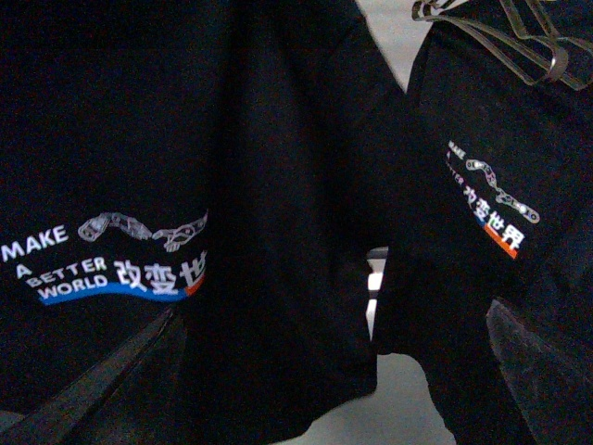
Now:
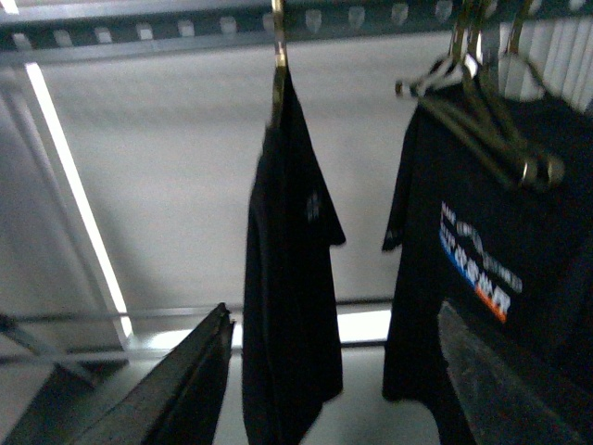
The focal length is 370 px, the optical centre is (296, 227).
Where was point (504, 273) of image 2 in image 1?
[519, 206]
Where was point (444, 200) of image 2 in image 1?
[452, 139]
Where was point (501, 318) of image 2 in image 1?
[512, 253]
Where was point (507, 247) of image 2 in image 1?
[524, 177]
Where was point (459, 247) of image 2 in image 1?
[467, 188]
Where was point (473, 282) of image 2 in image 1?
[482, 220]
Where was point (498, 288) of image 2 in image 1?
[510, 224]
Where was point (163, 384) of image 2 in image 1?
on the gripper
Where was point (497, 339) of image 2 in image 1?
on the gripper
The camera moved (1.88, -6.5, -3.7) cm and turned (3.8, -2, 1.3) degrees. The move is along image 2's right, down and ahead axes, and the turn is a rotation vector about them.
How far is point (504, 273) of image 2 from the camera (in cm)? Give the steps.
Same point in image 1: (519, 206)
Lens distortion: small
With the camera's turn undone = (519, 206) rotated by (-3.8, 2, -1.3) degrees = (536, 225)
Shift in y = 225 − 273 = -48 px
Pixels from centre = 225 − 227 = -2 px
Depth = (focal length × move down − pixels from centre × move ahead) / shift = (370 × (-6.5) − (-2) × (-3.7)) / (-48) = (-2405 − 7.4) / (-48) = -2412.4 / (-48) = 50.3 cm
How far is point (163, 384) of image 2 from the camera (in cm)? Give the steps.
Same point in image 1: it moves with the camera, so can't triangulate
Depth by eye ≈ 6.8 cm
